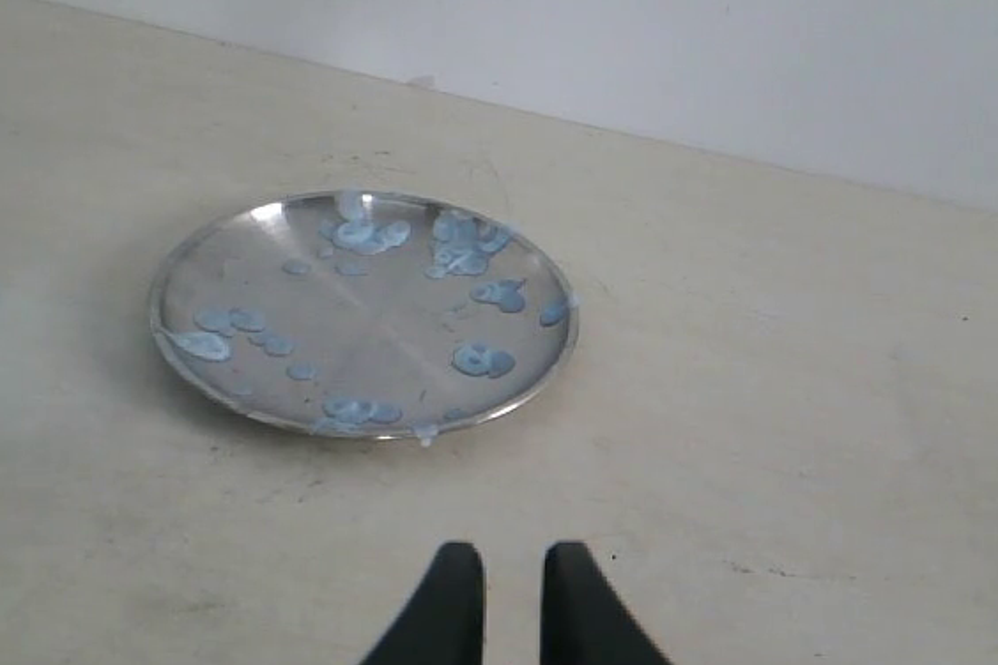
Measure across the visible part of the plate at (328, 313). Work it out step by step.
Real span ≈ 20.1 cm
Edges: (150, 300), (577, 329)
Apparent span = √((577 − 150)² + (329 − 300)²) = 428 px
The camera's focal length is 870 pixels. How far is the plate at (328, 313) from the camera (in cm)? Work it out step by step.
Depth = focal length × real span / apparent span = 870 × 20.1 / 428 = 40.9 cm
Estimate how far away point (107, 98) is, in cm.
60.0
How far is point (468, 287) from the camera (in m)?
0.471
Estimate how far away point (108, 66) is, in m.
0.642
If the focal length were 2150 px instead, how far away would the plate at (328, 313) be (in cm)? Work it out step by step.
Depth = focal length × real span / apparent span = 2150 × 20.1 / 428 = 101.0 cm
